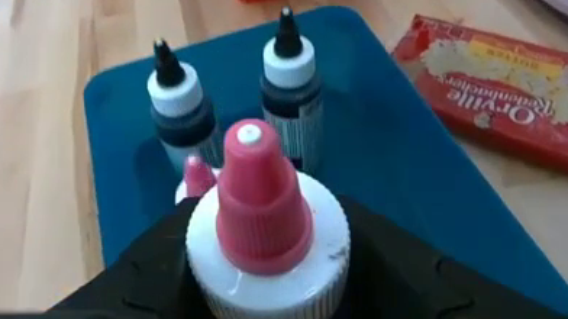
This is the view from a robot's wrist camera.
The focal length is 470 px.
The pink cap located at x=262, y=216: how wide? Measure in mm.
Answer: 12 mm
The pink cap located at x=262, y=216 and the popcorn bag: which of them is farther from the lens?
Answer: the popcorn bag
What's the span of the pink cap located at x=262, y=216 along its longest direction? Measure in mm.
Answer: 25 mm
